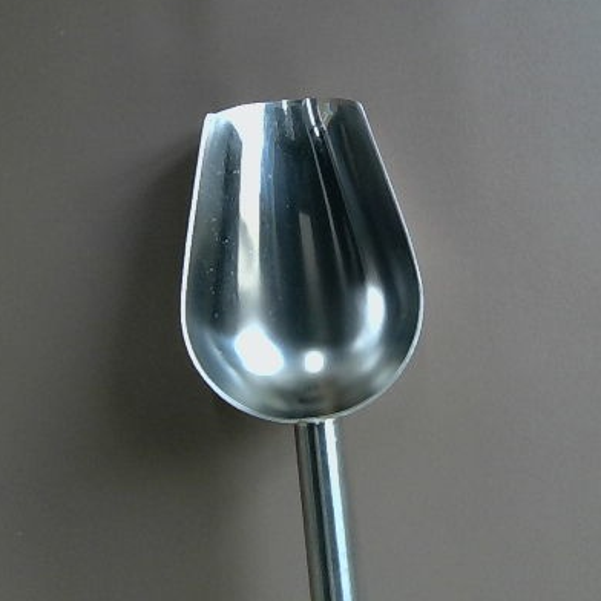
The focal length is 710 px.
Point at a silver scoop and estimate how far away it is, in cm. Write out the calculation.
Position in the image: (301, 276)
Opposite edges: (193, 362), (407, 362)
Apparent span = 407 − 193 = 214 px
Actual span ≈ 8.3 cm
Distance from the camera = focal length × actual span ÷ apparent span = 710 × 8.3 ÷ 214 = 27.5 cm
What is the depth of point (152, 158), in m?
0.327
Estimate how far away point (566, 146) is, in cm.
33.2
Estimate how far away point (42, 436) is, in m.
0.316
